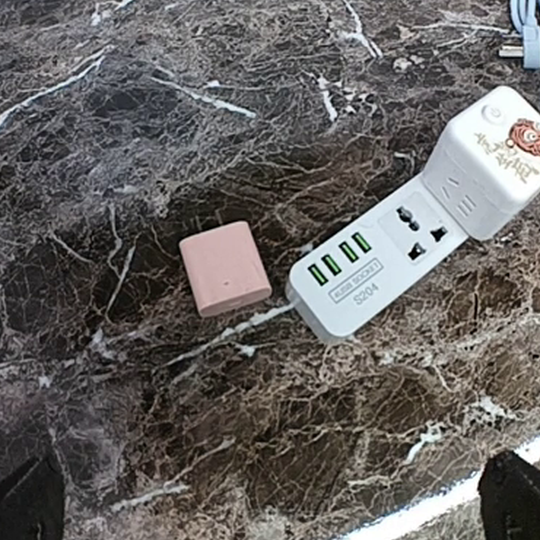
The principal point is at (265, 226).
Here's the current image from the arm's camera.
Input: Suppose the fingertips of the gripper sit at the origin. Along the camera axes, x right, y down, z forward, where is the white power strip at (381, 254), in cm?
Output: (6.1, -3.9, 18.1)
